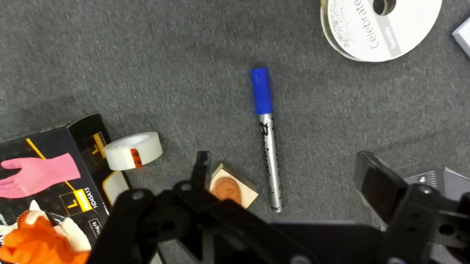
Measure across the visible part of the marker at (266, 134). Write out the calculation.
True size ≈ 16.3 cm
Edges: (258, 67), (277, 212)
Apparent size = √((277 − 258)² + (212 − 67)²) = 146 px
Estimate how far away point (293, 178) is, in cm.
31.1
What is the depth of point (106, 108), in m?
0.287
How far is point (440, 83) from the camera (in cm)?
28.0
